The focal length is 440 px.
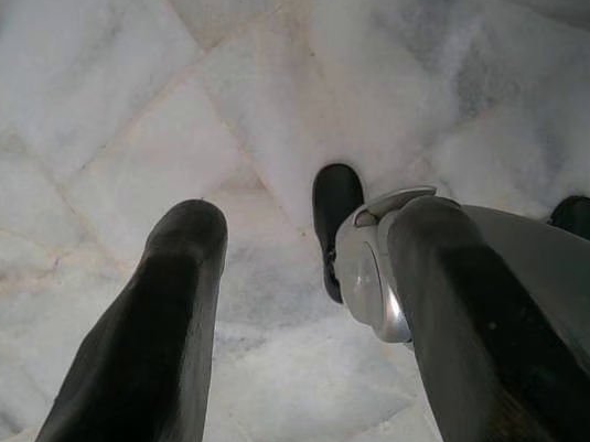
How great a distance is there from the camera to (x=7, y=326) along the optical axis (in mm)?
630

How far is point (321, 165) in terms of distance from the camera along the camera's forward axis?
23.44 inches

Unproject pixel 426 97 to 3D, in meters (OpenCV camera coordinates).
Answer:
(0.171, -0.161, 0.582)

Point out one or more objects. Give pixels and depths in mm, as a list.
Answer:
- pale marble floor (87, 107): 578 mm

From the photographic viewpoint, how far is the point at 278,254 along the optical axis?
0.614 meters

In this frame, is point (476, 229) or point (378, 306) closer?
point (476, 229)

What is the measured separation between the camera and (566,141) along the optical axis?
591 mm

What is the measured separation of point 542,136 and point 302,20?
0.347 m

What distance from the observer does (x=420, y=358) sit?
0.091 metres

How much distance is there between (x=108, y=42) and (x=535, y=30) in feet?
1.809

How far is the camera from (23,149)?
23.11 inches

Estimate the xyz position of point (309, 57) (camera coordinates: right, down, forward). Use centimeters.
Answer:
(1.8, -21.2, 57.1)

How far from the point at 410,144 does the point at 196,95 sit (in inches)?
11.45

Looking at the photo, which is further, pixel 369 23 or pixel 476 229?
pixel 369 23

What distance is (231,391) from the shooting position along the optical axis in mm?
648

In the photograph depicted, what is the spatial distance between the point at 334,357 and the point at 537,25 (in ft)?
1.688

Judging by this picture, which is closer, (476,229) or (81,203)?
(476,229)

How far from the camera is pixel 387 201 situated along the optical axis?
31.9 cm
